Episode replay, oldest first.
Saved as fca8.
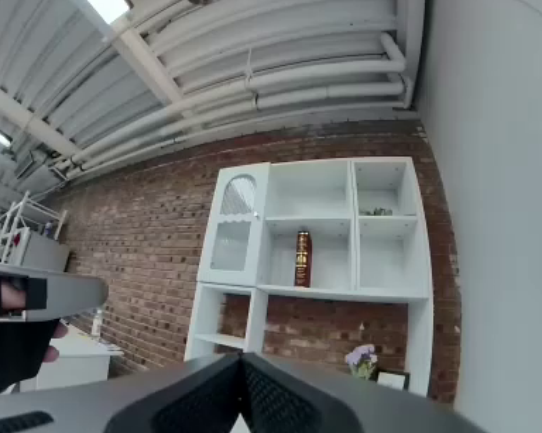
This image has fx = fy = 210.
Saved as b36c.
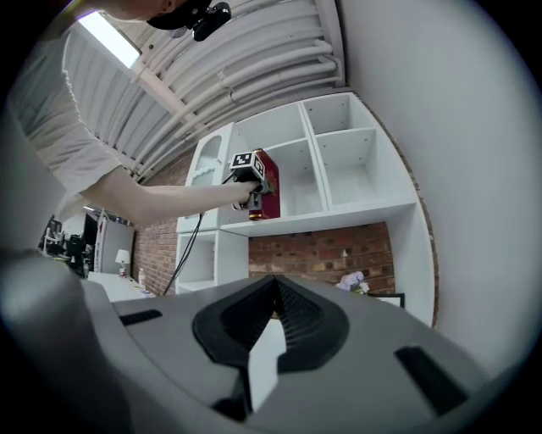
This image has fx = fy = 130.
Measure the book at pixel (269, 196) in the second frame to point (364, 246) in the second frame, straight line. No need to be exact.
It's about 0.5 m.

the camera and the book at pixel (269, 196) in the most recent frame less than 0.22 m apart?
No

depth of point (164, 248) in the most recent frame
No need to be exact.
Maybe 1.1 m.

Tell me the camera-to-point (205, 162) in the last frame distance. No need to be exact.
Its depth is about 0.6 m.

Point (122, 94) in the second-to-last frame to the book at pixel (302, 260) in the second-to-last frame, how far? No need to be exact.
I'd say 2.3 m.

